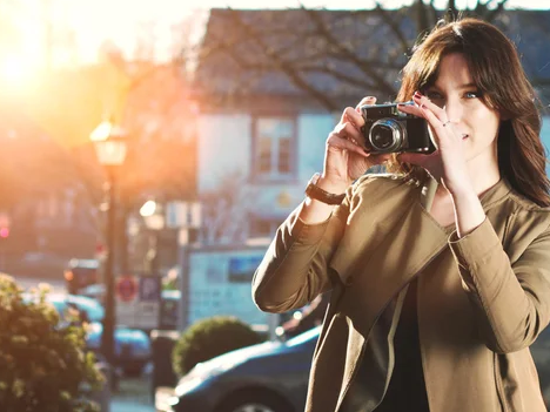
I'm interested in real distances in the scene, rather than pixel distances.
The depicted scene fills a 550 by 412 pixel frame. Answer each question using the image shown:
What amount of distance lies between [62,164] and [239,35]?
30.1 m

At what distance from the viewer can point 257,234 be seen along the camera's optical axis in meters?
39.6

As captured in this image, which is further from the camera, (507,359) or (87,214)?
(87,214)

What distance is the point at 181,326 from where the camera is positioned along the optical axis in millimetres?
20017

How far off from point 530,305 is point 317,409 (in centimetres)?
53

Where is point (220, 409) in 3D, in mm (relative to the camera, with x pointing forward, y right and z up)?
(9025, -391, -1453)

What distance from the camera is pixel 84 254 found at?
2786 inches

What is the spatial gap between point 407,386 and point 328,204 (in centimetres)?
43

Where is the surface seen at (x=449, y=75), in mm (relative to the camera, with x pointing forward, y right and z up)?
(2707, 374, 280)

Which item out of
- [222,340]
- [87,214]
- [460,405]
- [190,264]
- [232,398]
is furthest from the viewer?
[87,214]

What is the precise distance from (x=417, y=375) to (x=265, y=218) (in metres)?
36.9

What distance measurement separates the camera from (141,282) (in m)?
22.9

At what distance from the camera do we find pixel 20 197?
5550 centimetres

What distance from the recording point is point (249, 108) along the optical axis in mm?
39310

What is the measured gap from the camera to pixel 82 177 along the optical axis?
4391 centimetres

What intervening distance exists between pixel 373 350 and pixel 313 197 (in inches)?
14.4

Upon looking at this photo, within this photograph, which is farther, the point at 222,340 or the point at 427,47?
the point at 222,340

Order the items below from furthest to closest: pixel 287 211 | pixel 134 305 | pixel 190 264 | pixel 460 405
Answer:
pixel 287 211
pixel 134 305
pixel 190 264
pixel 460 405

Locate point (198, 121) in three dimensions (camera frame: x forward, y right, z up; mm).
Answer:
(39060, -2382, 2618)

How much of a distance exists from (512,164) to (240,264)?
17919mm

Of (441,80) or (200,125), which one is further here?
(200,125)

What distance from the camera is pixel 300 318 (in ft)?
38.9

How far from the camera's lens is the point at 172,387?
54.4 ft
